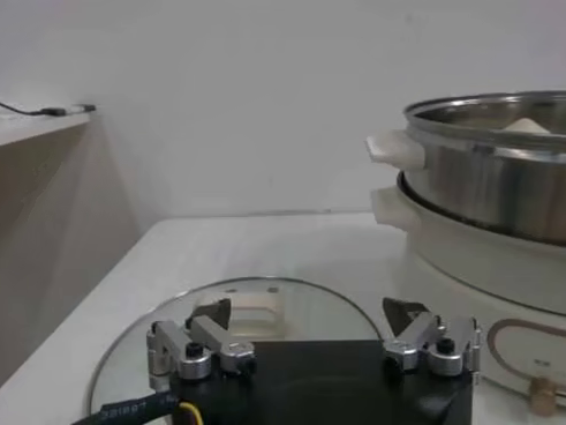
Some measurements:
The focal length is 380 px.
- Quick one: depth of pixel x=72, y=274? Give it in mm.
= 793
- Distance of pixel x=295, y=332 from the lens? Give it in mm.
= 405
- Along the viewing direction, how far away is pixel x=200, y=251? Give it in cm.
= 60.3
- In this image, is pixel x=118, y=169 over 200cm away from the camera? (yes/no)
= no
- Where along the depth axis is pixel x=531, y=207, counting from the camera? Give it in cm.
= 25.2
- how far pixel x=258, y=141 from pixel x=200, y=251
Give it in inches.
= 8.7
